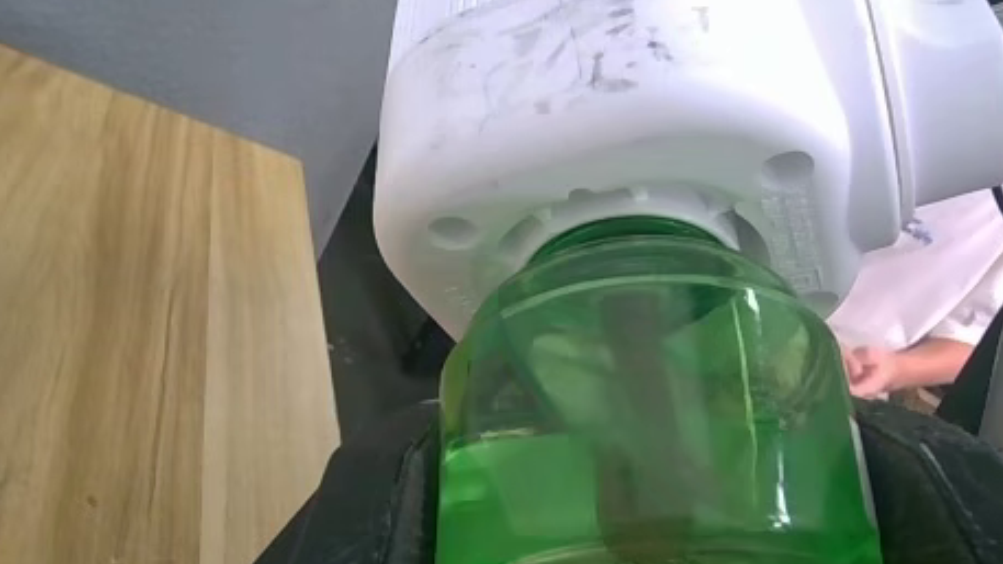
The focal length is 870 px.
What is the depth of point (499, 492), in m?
0.073
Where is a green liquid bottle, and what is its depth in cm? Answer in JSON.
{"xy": [652, 481], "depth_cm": 6.9}
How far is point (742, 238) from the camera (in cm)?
9.0
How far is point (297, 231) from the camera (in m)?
0.445
